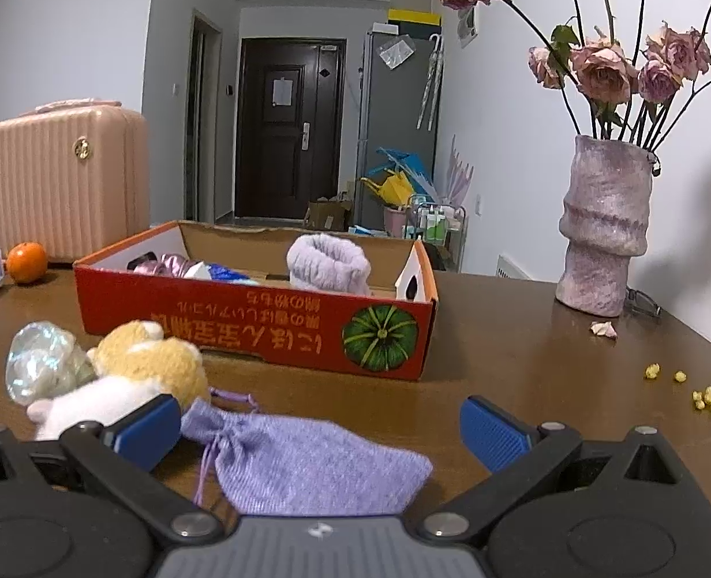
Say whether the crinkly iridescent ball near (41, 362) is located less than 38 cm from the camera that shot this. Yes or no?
Yes

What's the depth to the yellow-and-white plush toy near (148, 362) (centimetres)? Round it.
23 cm

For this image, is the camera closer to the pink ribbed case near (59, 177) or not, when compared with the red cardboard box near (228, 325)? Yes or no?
No

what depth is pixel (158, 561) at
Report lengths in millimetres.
44 mm

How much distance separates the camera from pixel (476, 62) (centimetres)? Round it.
193 cm

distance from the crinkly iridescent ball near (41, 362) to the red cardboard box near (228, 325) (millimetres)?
159 mm

